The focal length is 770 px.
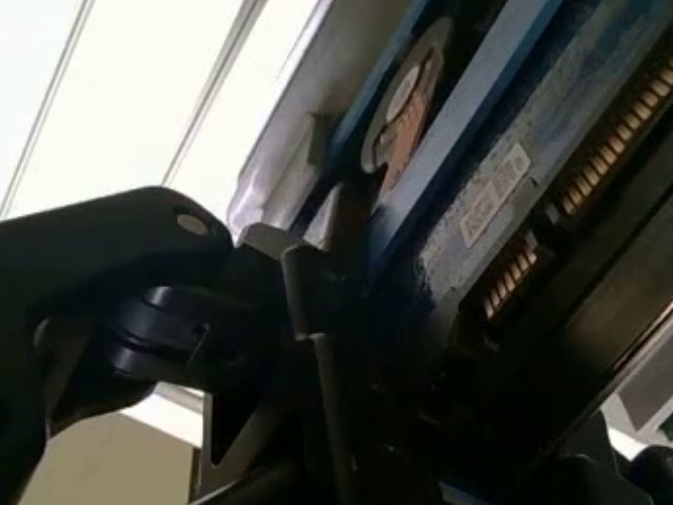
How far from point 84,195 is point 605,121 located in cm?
19.3

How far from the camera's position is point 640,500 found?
0.094 m

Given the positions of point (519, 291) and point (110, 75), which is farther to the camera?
point (110, 75)

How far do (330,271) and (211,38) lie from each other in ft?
0.411

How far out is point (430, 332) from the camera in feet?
0.340

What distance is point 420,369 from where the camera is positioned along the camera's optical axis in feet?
0.333

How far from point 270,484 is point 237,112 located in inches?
6.62

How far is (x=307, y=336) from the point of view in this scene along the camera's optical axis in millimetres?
97

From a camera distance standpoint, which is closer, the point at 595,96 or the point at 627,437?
the point at 595,96

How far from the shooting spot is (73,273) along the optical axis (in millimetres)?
87

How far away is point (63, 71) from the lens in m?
0.229

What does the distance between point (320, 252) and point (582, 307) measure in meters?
0.047

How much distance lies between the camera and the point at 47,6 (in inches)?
8.68

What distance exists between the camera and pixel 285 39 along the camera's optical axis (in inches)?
8.72

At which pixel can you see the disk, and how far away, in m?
(595,123), 0.088 m

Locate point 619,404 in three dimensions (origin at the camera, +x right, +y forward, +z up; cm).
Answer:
(10.1, 26.5, -5.4)

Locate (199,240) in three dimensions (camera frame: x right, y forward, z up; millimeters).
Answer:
(-18, 104, 1)

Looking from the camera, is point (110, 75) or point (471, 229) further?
point (110, 75)
